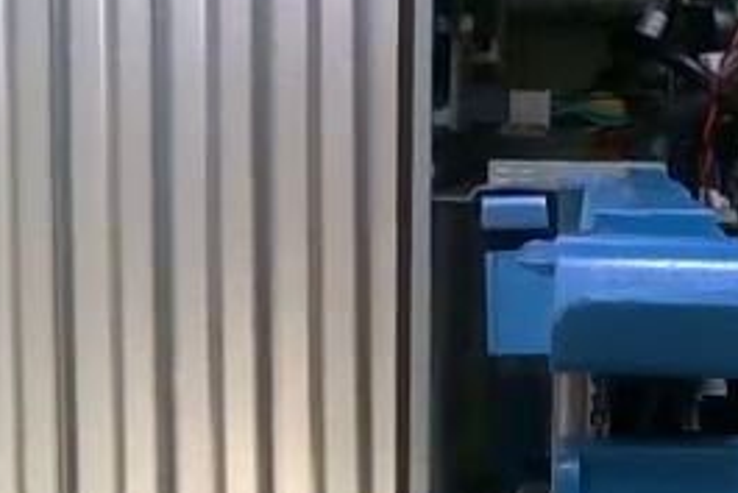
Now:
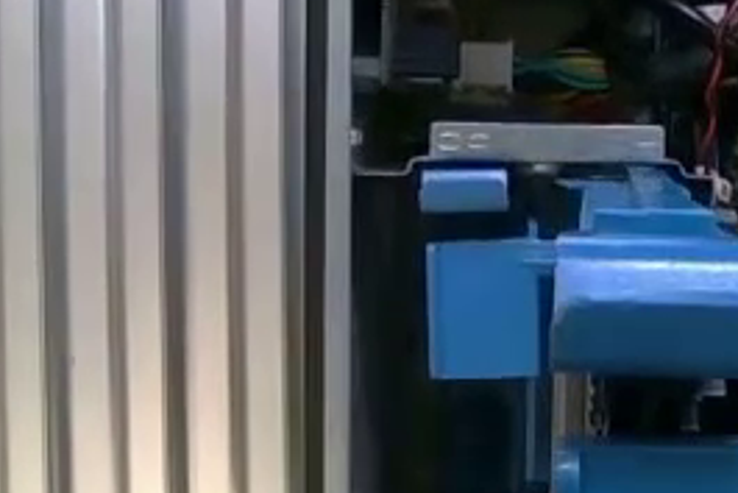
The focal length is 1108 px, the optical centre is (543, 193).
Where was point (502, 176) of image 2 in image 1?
[543, 201]
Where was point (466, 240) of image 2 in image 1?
[515, 251]
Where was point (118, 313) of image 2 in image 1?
[216, 308]
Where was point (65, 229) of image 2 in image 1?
[173, 237]
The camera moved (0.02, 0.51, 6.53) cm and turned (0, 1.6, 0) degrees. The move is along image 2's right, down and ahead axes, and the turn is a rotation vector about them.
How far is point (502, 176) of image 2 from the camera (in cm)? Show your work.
Match in image 1: (543, 201)
Lens distortion: small
Without the rotation = (543, 201) rotated by (0, -1.6, 0) degrees = (512, 201)
Parallax in y = 201 - 176 = 25 px
Pixels from centre = 201 - 193 = 8 px
Depth = (focal length * move down - pixels from centre * move ahead) / parallax = (1108 * 0.51 - 8 * 6.53) / 25 = (565.08 - 52.24) / 25 = 512.84 / 25 = 20.5 cm
